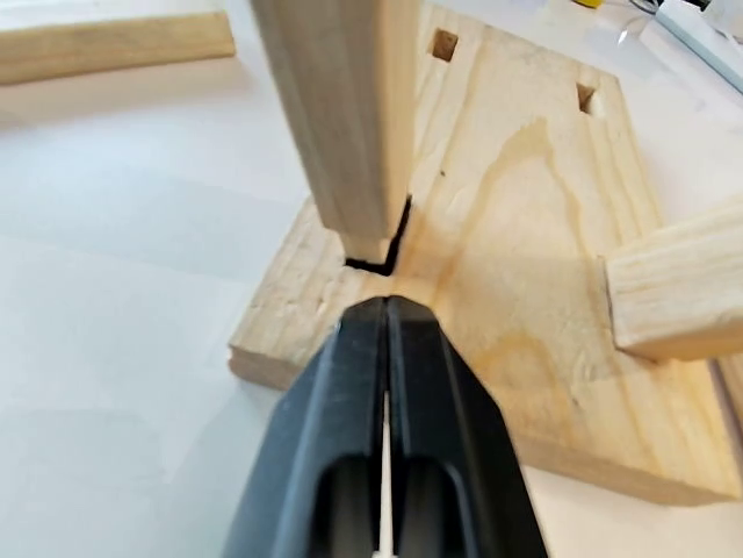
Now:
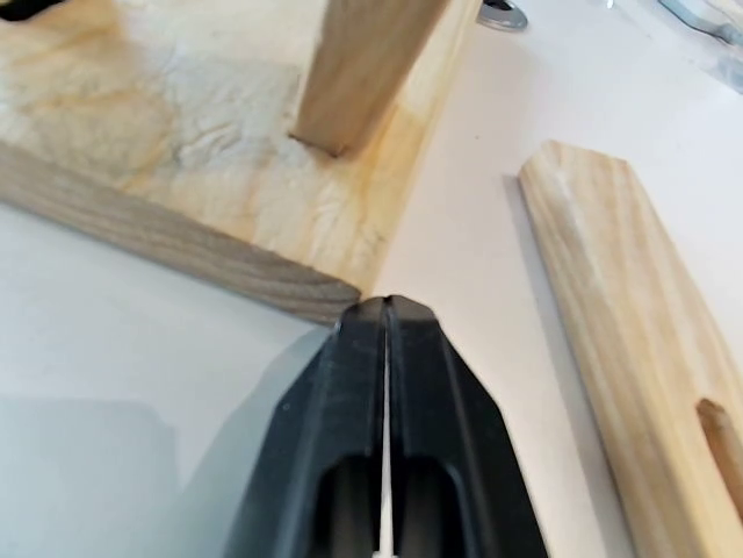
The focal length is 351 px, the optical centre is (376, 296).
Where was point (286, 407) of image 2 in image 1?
on the gripper
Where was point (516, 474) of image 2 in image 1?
on the gripper
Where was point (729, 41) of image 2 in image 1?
out of view
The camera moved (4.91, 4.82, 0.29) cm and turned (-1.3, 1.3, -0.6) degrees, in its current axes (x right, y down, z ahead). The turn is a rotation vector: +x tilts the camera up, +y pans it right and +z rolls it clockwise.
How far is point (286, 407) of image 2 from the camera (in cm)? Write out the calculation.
Same point in image 1: it moves with the camera, so can't triangulate
Estimated depth ≈ 6.4 cm
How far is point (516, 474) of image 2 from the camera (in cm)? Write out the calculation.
Same point in image 1: it moves with the camera, so can't triangulate
Estimated depth ≈ 5.5 cm
